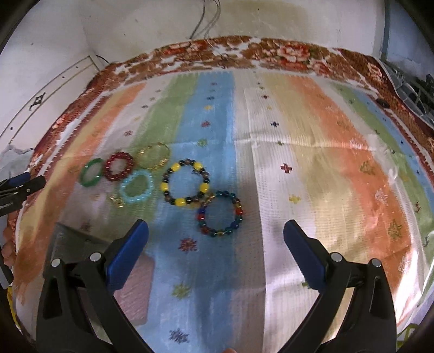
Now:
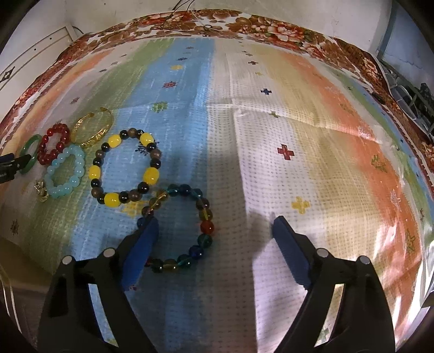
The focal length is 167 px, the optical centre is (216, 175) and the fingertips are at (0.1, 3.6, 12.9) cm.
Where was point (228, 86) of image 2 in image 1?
[247, 123]
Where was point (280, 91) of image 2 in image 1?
[285, 122]
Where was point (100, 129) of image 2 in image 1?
[161, 158]
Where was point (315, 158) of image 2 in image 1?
[308, 170]
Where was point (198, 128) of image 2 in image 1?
[230, 157]
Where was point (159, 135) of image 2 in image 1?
[205, 162]
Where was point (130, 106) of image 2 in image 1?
[180, 142]
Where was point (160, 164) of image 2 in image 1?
[209, 180]
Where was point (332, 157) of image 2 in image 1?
[321, 169]
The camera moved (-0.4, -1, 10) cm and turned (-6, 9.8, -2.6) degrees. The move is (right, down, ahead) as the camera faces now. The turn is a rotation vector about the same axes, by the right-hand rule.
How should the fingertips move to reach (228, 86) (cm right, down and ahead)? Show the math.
Same point in image 1: (247, 123)
Lens distortion: too large to triangulate
Estimated depth ≈ 21.3 cm
Right of the camera ≈ 1.6 cm
Down from the camera ≈ -12.7 cm
Offset = (right, down, depth) - fingertips = (1.6, -12.7, 21.3) - (0.1, 3.6, 12.9) = (1.5, -16.3, 8.4) cm
Would the fingertips close on that exact spot? no
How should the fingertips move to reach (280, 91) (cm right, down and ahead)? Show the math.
Same point in image 1: (285, 122)
Lens distortion: large, but it mostly cancels out here
Corrected for the turn = (285, 122) rotated by (6, -9.8, 2.6) degrees = (258, 108)
Shift in x = 258 - 280 = -22 px
Pixels from centre = 258 - 216 = 42 px
Depth = (focal length × move right - pixels from centre × move ahead) / shift = (167 × (-0.4) - 42 × 10) / (-22) = (-66.8 - 420) / (-22) = -486.8 / (-22) = 22.1 cm
Right of the camera ≈ 9.9 cm
Down from the camera ≈ -13.0 cm
Offset = (right, down, depth) - fingertips = (9.9, -13.0, 22.1) - (0.1, 3.6, 12.9) = (9.8, -16.6, 9.2) cm
Would the fingertips close on that exact spot? no
